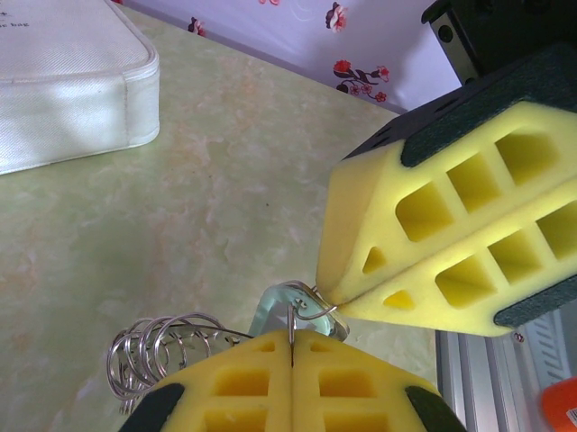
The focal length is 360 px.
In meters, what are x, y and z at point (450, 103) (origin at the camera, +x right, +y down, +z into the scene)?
(0.035, -0.024, 0.076)

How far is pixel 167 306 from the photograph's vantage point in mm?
285

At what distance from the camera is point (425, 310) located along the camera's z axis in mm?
81

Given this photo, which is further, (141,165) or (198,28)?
(198,28)

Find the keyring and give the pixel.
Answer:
(153, 354)

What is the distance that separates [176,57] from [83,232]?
36.8 cm

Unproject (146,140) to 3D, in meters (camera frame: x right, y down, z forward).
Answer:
(-0.161, -0.085, 0.401)

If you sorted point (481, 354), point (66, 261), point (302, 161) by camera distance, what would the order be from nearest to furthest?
point (66, 261) < point (481, 354) < point (302, 161)

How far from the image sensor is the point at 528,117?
0.069m

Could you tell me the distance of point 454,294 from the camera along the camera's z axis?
8.3 centimetres

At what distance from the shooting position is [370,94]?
2.241 ft

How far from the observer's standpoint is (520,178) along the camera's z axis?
0.241 ft

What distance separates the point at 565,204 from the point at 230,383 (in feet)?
0.271

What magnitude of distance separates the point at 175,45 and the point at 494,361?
24.66 inches

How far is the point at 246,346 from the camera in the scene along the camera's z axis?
80 mm

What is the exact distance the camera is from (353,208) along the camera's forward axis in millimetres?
82

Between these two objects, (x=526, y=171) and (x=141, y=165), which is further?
(x=141, y=165)

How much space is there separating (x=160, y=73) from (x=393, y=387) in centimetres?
55.1
